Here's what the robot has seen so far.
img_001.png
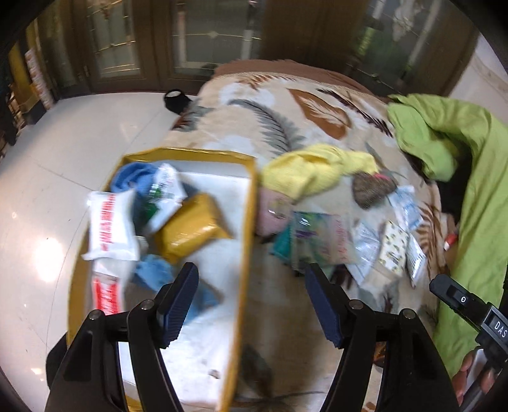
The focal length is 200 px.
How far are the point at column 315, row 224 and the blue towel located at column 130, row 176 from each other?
They're about 22.9 cm apart.
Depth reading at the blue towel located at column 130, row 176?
It's about 20.5 cm away.
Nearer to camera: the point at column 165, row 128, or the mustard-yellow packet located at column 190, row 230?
The mustard-yellow packet located at column 190, row 230 is nearer the lens.
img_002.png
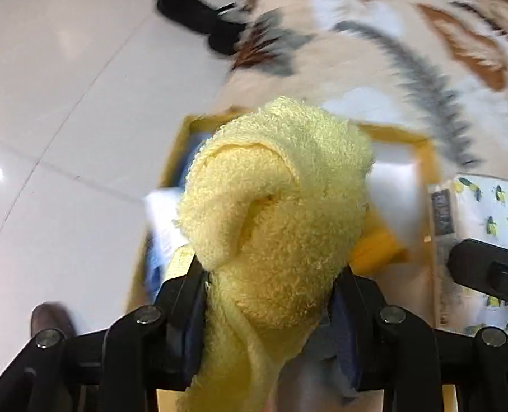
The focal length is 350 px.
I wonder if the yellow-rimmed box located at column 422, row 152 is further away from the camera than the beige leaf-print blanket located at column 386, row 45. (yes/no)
No
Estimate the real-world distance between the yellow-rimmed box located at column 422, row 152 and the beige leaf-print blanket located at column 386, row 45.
Around 16.6 cm.
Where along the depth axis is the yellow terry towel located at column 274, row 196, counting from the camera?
8.8 cm.
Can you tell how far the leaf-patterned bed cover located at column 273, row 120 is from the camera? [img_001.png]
Somewhere near 30.7 cm.
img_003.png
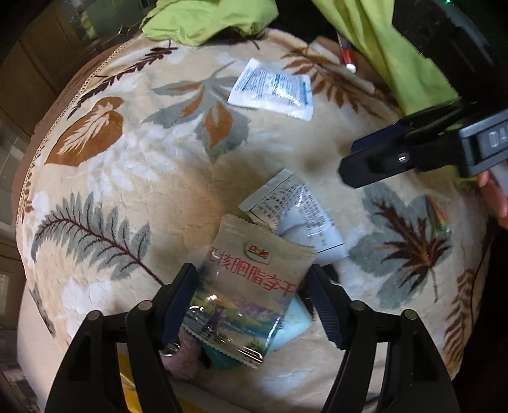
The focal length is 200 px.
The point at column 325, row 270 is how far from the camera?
I'd estimate 13.6 cm.
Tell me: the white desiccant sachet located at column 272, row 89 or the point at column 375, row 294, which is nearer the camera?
The point at column 375, row 294, it seems.
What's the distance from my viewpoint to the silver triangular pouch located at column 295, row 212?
The depth is 13.0 cm.
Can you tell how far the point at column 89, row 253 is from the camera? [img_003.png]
The point at column 89, row 253 sits about 13.4 cm away.
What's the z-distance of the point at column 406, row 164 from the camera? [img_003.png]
Roughly 7.1 cm from the viewpoint.
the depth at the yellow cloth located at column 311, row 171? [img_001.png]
The depth is 20.5 cm.
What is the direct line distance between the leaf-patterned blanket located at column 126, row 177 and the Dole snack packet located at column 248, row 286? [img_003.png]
The distance is about 14.4 cm.
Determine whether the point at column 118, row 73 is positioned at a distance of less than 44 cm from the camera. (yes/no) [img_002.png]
No
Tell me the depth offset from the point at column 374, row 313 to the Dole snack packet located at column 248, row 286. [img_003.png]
Just about 4.5 cm.
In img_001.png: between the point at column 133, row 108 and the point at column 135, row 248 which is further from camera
The point at column 133, row 108 lies farther out.
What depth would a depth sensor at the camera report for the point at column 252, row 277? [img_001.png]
20.4 cm.
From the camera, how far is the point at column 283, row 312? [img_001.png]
Approximately 19.2 cm.
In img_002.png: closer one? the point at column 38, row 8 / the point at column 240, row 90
Should be the point at column 240, row 90.
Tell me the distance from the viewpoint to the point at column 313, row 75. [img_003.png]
19.5 cm.
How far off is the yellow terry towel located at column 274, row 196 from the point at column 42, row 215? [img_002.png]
Estimated: 74.6 cm.
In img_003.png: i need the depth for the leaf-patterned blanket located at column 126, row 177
15.2 cm, roughly.
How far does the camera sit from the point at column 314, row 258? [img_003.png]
I'd estimate 12.2 cm.
